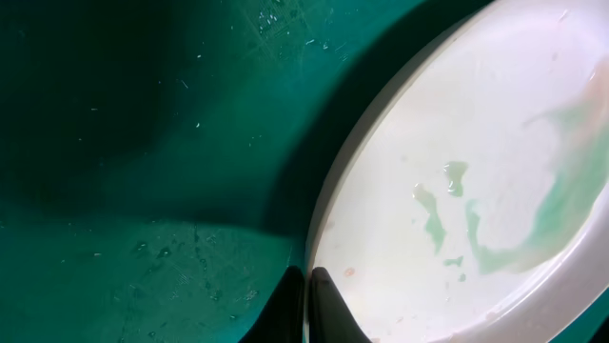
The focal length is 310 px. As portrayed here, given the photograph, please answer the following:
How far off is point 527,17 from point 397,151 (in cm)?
6.0

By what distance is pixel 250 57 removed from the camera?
0.082m

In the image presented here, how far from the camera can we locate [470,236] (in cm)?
13.6

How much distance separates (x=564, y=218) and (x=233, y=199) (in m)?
0.165

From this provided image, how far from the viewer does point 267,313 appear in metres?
0.065

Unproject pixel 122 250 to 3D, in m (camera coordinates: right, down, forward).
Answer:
(-0.055, 0.023, 0.091)

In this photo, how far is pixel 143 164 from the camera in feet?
0.275

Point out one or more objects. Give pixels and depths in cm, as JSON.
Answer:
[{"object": "turquoise tray", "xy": [144, 143], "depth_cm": 8.2}]

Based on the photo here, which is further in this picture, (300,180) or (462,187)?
(462,187)

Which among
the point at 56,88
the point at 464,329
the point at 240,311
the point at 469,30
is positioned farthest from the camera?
the point at 464,329

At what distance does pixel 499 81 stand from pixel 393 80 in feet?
0.141

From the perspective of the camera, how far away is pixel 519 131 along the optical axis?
122mm

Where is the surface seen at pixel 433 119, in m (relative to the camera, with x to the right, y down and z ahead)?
(0.043, -0.018, 0.105)

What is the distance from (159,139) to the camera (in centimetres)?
8.3

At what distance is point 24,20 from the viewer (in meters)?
0.065

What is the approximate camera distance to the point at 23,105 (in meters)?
0.070

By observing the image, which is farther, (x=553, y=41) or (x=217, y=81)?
(x=553, y=41)

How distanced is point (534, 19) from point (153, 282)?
0.151 metres
